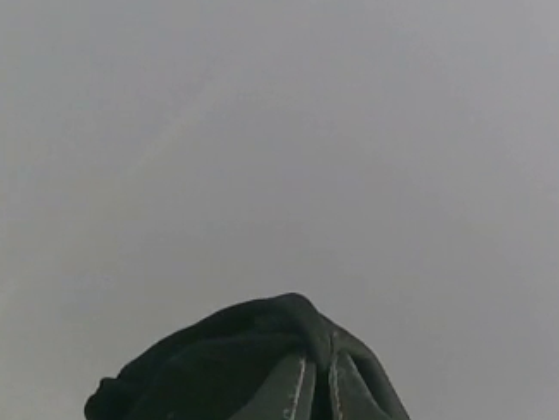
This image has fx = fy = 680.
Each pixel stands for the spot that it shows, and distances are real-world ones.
est. distance the spot at [417, 307] to the spot at [308, 379]: 0.439 m.
farther object (the spot at [542, 362] | the spot at [308, 379]): The spot at [542, 362].
dist the spot at [128, 24] to the spot at [542, 362]: 0.437 m.
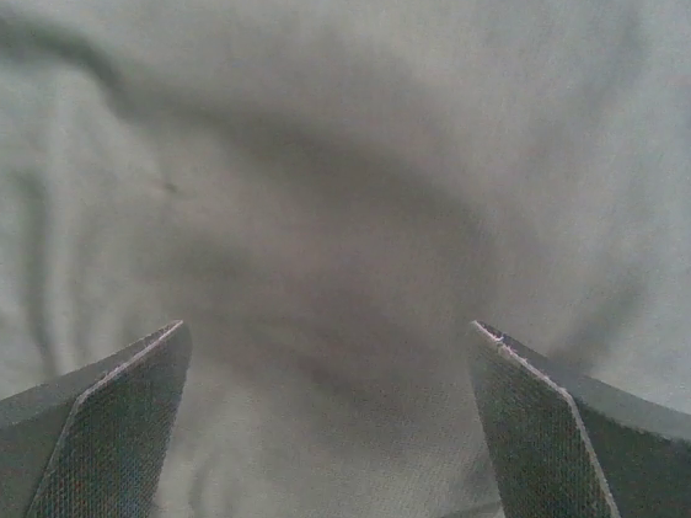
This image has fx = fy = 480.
est. distance the spot at [408, 0] to the spot at [478, 224]: 0.073 m.
farther object (the spot at [606, 78] | the spot at [493, 484]): The spot at [493, 484].
dist the spot at [493, 484] to the spot at [103, 121]: 0.190 m.
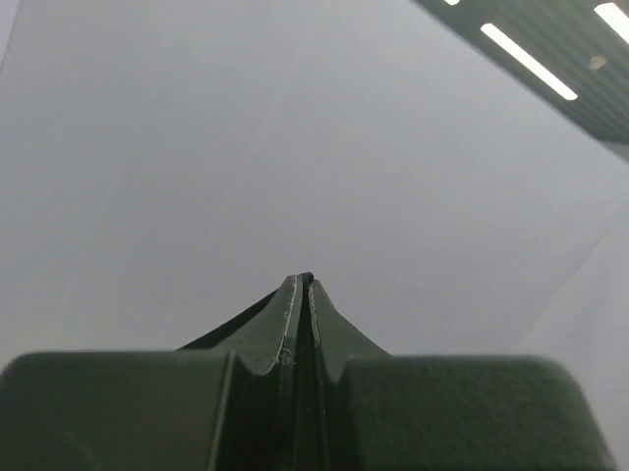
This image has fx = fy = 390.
est. distance the spot at [518, 109] to the spot at [85, 101]: 0.744 m.
farther object (the spot at [85, 101] | the spot at [393, 110]): The spot at [393, 110].
dist the spot at [378, 308] to the spot at [275, 39]: 0.566 m.
